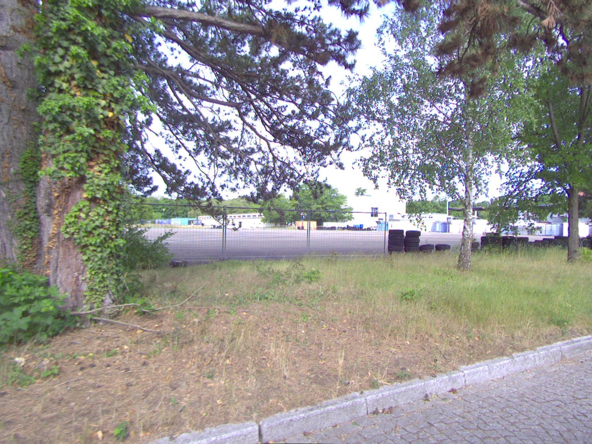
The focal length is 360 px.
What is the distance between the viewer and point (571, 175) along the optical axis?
1185cm

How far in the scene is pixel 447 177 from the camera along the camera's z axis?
1138cm

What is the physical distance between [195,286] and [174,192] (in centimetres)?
513

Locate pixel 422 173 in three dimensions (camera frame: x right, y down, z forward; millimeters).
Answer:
(3707, -1373, 10678)

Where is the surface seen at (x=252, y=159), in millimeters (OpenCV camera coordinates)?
(-1214, -1692, 10247)

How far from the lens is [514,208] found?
1578cm

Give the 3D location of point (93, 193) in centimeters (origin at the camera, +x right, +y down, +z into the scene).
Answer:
(-211, -29, 381)

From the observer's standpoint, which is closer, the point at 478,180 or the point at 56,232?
the point at 56,232

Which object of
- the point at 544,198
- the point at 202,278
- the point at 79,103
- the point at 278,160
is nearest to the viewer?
the point at 79,103

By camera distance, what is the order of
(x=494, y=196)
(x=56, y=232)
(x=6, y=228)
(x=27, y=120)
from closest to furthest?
(x=56, y=232) → (x=6, y=228) → (x=27, y=120) → (x=494, y=196)

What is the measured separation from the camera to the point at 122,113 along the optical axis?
400cm

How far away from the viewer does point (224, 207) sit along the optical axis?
1344cm

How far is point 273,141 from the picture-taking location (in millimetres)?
10625

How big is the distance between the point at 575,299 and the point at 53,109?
825 cm

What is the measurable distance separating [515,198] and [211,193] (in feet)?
38.1

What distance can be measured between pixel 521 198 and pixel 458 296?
433 inches

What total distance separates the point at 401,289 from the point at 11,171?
6.22 m

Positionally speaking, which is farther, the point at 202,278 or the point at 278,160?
the point at 278,160

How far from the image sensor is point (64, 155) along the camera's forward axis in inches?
143

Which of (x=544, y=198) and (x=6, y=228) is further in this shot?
(x=544, y=198)

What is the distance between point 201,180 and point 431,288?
23.5 feet

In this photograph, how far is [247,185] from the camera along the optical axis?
1097cm

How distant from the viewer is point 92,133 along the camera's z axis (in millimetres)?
3783
